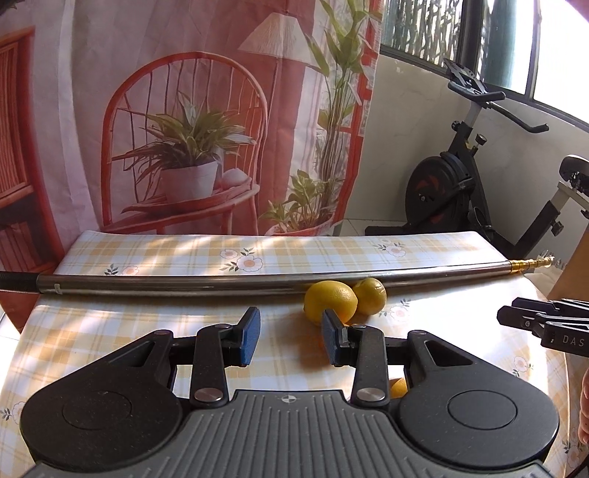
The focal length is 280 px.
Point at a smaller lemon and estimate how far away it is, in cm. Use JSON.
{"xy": [369, 295], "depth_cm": 32.5}
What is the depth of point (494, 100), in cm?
63.9
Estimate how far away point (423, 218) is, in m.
1.297
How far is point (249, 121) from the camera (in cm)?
61.2
